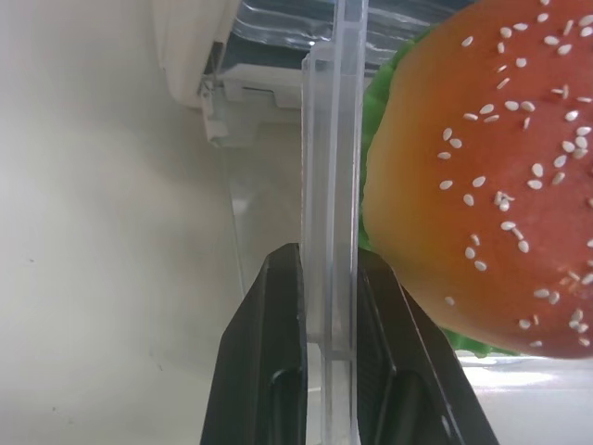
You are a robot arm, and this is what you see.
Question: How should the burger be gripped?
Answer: Grip it gently around the sides of the bun so it isn't squashed.

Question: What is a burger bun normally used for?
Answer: Holding a burger's fillings

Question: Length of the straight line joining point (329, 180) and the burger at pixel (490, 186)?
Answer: About 34 mm.

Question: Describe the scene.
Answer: A burger with a sesame seed bun and green leafy edges sits on the right, partly out of view. Dark gripper fingers reach in from the bottom, with a clear strip running up between them. Behind them are a pale surface and a white object with clear parts at the top.

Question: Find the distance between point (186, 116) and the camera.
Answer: About 164 mm.

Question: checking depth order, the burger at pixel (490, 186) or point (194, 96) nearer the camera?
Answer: The burger at pixel (490, 186).

